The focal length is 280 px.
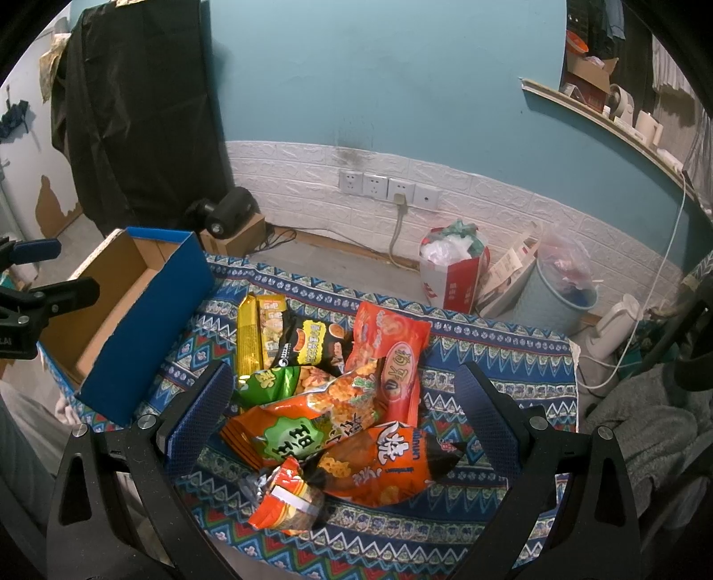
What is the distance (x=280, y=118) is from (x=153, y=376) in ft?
2.752

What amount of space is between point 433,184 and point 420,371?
23.97 inches

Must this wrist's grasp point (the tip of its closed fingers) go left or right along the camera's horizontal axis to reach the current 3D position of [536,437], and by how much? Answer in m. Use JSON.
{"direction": "right", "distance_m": 0.055}

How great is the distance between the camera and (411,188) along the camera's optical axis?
31.40 inches

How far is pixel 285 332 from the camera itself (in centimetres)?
35.1

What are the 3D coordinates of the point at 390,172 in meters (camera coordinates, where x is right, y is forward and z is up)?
(0.137, 0.789, 0.359)

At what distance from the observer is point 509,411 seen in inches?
2.83

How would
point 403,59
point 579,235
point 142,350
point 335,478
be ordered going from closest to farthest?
point 335,478
point 142,350
point 403,59
point 579,235

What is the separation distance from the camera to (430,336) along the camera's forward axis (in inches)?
14.81

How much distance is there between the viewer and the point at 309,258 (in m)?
1.047

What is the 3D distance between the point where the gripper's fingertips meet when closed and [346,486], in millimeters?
155

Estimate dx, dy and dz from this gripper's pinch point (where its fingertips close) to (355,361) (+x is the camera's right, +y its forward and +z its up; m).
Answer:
(0.011, 0.190, -0.048)

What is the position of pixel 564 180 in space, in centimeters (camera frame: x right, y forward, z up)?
(62.3, 55.0, 30.8)

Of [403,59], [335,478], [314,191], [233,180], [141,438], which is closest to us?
[141,438]

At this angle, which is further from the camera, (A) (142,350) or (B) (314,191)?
(B) (314,191)

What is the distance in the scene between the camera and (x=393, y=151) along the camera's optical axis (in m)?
0.735

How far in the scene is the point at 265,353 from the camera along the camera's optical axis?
0.330 m

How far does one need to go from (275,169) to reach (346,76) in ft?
1.479

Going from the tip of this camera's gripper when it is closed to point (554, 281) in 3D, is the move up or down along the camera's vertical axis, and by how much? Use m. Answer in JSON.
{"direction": "up", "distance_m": 0.058}

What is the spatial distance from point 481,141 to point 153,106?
98.4 centimetres

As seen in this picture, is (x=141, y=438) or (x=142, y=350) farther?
(x=142, y=350)

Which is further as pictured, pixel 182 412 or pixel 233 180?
pixel 233 180

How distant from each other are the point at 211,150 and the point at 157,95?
13.43 inches

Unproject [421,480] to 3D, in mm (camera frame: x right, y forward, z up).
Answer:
(71, 205, -178)

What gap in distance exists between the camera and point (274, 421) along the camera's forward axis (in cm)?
22.3

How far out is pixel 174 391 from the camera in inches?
11.78

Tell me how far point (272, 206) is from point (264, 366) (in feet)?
2.919
